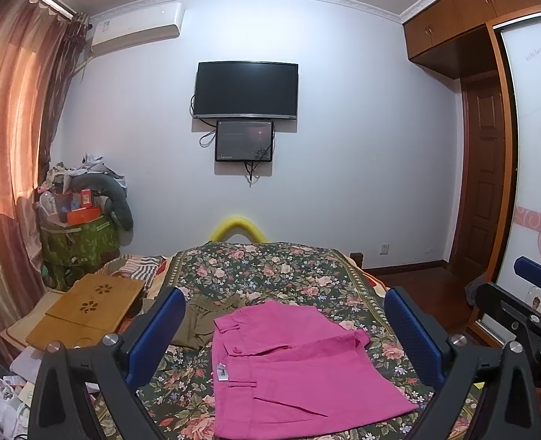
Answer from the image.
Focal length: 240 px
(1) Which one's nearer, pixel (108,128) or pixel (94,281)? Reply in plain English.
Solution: The closer one is pixel (94,281).
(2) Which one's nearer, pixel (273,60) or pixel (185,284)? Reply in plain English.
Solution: The closer one is pixel (185,284).
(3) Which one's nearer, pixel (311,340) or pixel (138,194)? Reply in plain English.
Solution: The closer one is pixel (311,340).
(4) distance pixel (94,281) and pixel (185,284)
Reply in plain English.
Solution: It's about 46.7 cm.
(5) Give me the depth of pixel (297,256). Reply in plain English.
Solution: About 99.6 cm.
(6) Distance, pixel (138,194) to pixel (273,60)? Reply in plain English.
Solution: Roughly 146.2 cm.
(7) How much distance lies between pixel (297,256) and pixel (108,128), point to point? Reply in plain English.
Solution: Estimated: 177.3 cm.
